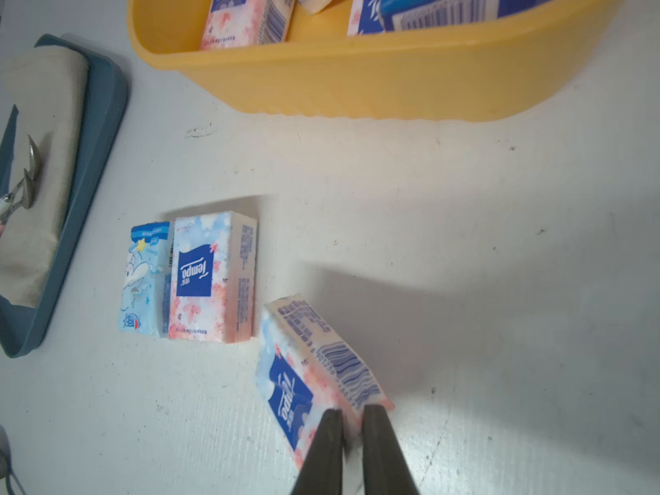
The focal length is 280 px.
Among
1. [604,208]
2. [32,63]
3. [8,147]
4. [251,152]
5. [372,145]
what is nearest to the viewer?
[604,208]

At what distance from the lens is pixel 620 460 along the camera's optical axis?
105 mm

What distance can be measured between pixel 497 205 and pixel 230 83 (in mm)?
148

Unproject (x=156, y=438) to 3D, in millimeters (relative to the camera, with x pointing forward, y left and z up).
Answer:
(206, 133, -136)

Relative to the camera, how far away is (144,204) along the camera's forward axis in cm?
24.3

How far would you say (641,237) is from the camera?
4.38 inches

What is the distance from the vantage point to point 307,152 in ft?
0.58

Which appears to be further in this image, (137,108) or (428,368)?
(137,108)

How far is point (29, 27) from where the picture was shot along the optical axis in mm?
399

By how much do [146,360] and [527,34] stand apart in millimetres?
286

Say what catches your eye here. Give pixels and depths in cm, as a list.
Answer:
- white-pink pack (198, 279): 16.5 cm
- pale blue pack (144, 279): 18.2 cm
- yellow storage box (348, 86): 12.7 cm

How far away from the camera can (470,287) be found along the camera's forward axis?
0.436 feet

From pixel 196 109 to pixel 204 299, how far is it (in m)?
0.16

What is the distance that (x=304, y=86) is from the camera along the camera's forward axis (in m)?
0.14

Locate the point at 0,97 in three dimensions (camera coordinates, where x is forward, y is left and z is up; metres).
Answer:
(0.419, 0.496, 0.210)

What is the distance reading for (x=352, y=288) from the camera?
6.12 inches

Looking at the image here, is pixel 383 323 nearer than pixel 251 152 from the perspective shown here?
Yes

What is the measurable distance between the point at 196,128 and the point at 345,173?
14.2cm
